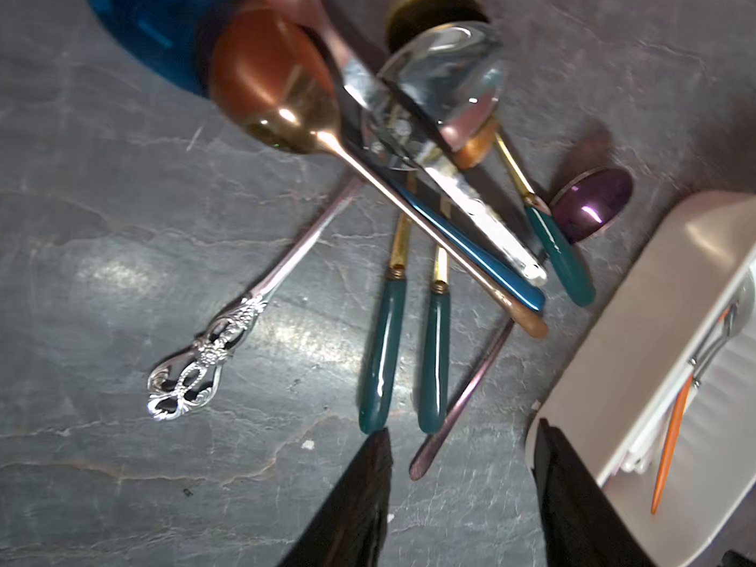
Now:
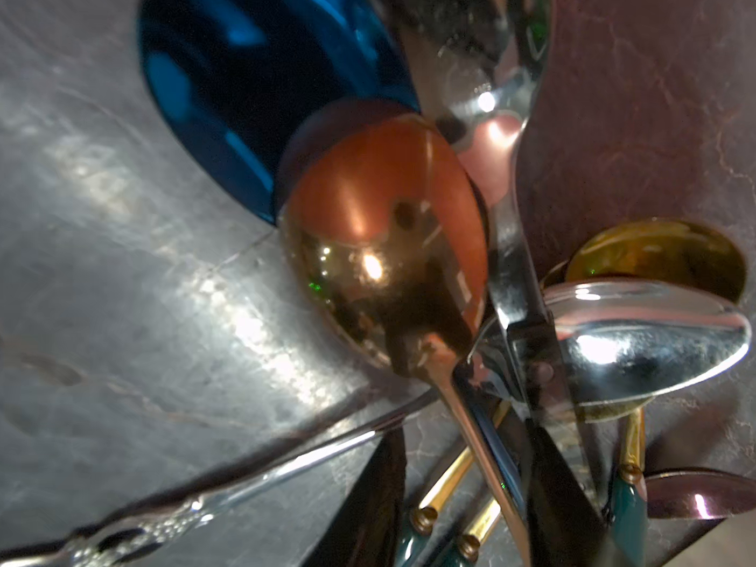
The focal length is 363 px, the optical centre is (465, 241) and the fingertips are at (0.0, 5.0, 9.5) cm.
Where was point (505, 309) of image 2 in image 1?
[358, 94]
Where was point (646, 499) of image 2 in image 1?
[550, 215]
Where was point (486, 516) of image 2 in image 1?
[441, 264]
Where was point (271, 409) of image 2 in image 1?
[266, 227]
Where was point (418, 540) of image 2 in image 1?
[398, 284]
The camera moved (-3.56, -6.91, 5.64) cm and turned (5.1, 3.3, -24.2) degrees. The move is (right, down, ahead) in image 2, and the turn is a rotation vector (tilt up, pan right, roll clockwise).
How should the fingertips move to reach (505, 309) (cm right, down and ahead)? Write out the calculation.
Same point in image 1: (358, 94)
Lens distortion: small
Corrected for the turn = (358, 94) rotated by (-5.1, -3.3, 24.2) degrees = (402, 94)
Parallax in y = 94 - 309 = -215 px
Pixels from centre = 94 - 241 = -147 px
Depth = (focal length × move down - pixels from centre × move ahead) / parallax = (363 × (-6.91) - (-147) × 5.64) / (-215) = (-2508.33 - (-829.08)) / (-215) = -1679.25 / (-215) = 7.8 cm
Right of the camera = (x - centre x) × depth / focal length = (505 - 465) × 7.8 / 363 = 0.9 cm
Down from the camera = (y - centre y) × depth / focal length = (309 - 241) × 7.8 / 363 = 1.5 cm
From the fingertips = (right, down, depth) - fingertips = (0.9, 1.5, 7.8) - (0.0, 5.0, 9.5) = (0.9, -3.5, -1.7) cm
Between the fingers? no
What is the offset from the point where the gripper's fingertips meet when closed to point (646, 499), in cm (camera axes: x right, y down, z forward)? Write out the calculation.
Same point in image 1: (550, 215)
Lens distortion: small, but non-square pixels can throw off triangulation
Estimated depth ≈ 13.5 cm
Right of the camera ≈ 6.7 cm
Down from the camera ≈ 9.0 cm
From the fingertips = (right, down, depth) - fingertips = (6.7, 9.0, 13.5) - (0.0, 5.0, 9.5) = (6.7, 4.0, 4.0) cm
Between the fingers? no
